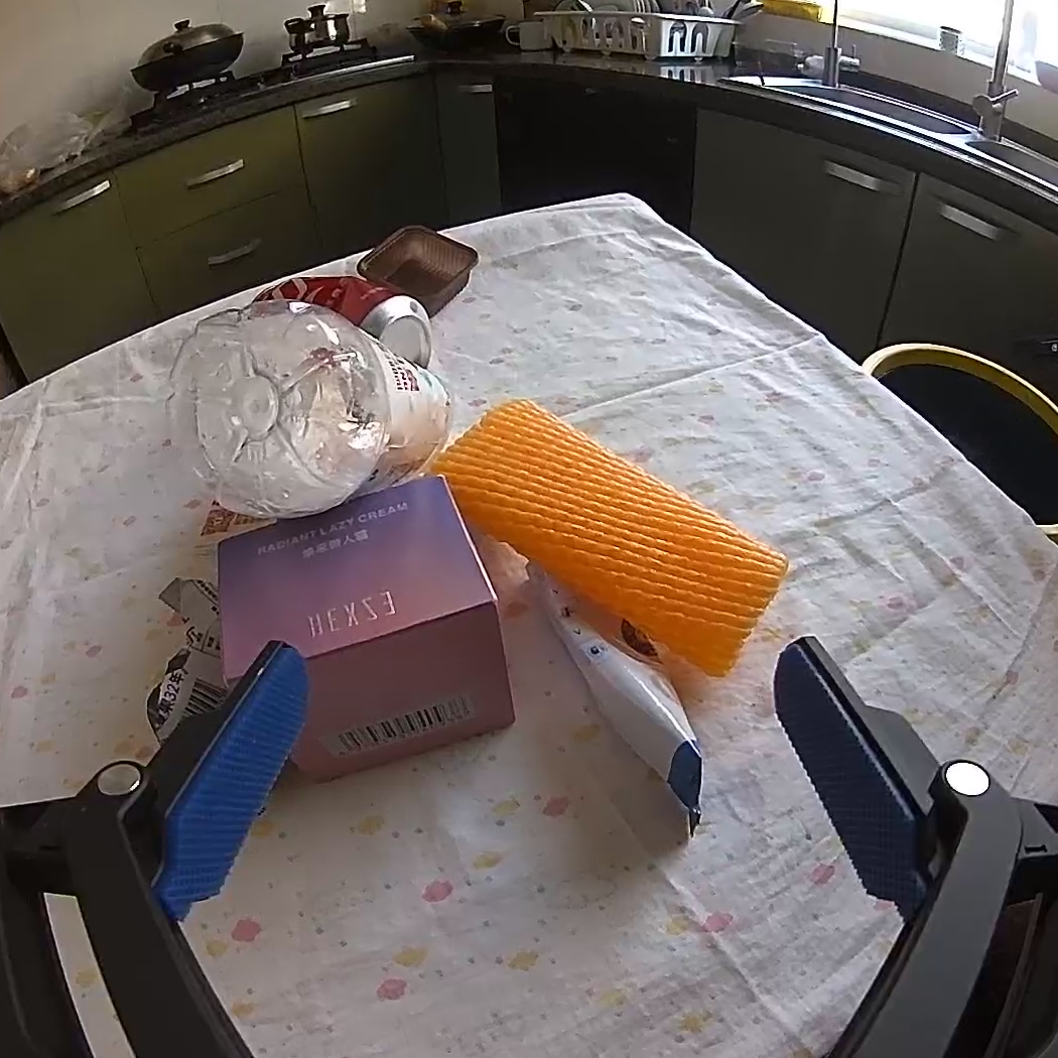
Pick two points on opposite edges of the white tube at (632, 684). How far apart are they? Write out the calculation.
True size ≈ 2.4 cm
Edges: (599, 710), (655, 667)
Size in the image = √((655 − 599)² + (710 − 667)²) = 71 px
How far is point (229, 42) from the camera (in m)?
1.163
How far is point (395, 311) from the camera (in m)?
0.310
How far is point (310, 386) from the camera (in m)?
0.153
